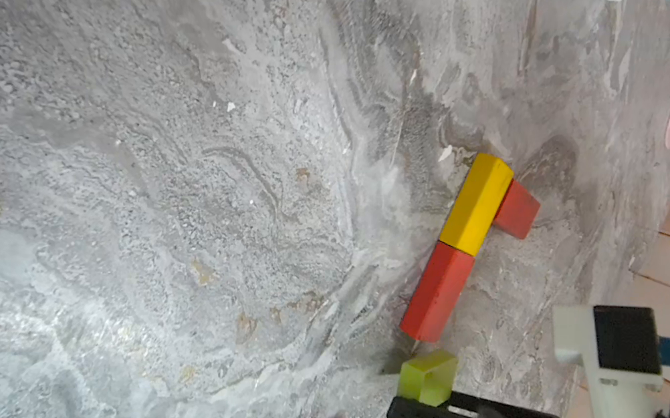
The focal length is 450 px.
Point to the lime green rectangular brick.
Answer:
(428, 376)

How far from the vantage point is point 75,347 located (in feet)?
0.503

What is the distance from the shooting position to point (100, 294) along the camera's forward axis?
15.4cm

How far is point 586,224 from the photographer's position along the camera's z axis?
0.514 meters

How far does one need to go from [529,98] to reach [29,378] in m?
0.330

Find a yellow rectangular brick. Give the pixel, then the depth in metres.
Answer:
(477, 212), 0.309 metres

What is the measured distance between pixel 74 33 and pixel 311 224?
13.4cm

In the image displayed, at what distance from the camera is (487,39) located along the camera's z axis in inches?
10.83

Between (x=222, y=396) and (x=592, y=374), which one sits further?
(x=592, y=374)

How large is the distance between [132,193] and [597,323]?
0.244 m

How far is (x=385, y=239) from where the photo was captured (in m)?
0.272

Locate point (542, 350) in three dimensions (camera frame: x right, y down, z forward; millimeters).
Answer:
(218, 143, 560)

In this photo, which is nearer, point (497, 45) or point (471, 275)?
point (497, 45)

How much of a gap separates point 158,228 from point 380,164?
0.125 meters

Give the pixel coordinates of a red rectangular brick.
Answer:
[437,292]

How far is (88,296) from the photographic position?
15.1 centimetres

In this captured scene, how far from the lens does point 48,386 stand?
15.1 cm

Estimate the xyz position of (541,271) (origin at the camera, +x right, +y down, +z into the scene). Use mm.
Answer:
(185, 52, 473)

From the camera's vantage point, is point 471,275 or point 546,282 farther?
point 546,282

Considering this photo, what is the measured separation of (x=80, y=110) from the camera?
0.418 ft
